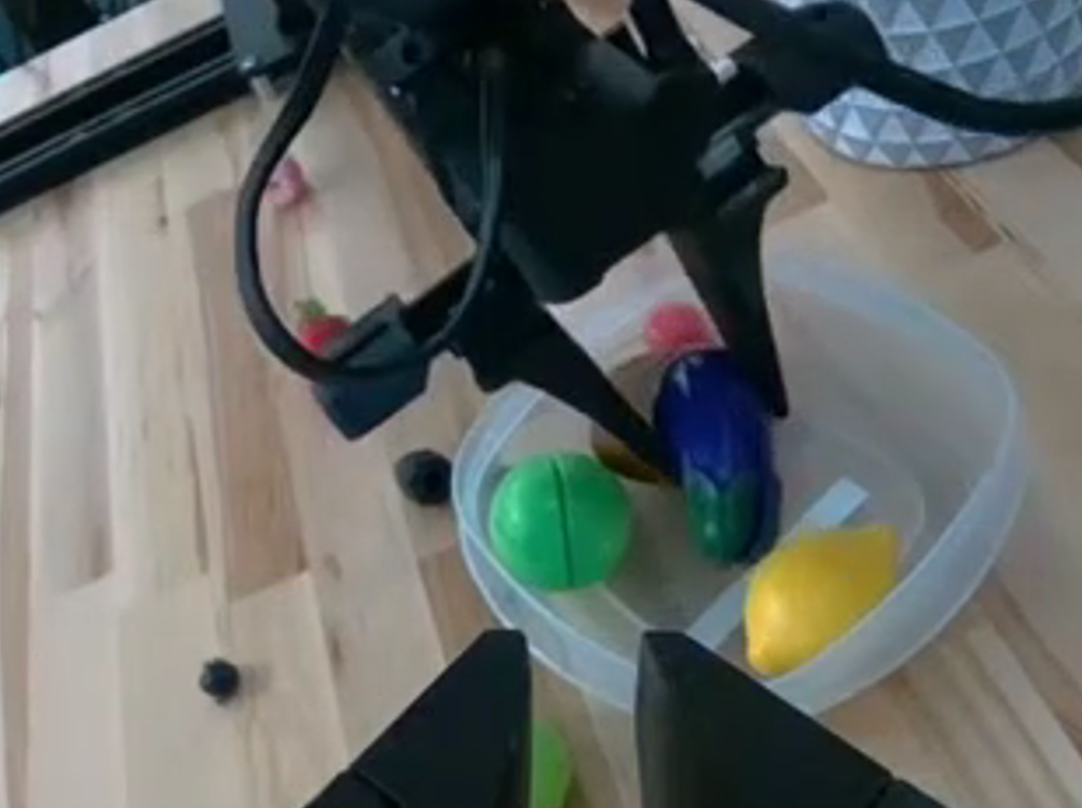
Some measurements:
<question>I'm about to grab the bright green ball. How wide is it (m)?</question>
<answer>0.049</answer>
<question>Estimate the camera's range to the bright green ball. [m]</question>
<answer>0.374</answer>
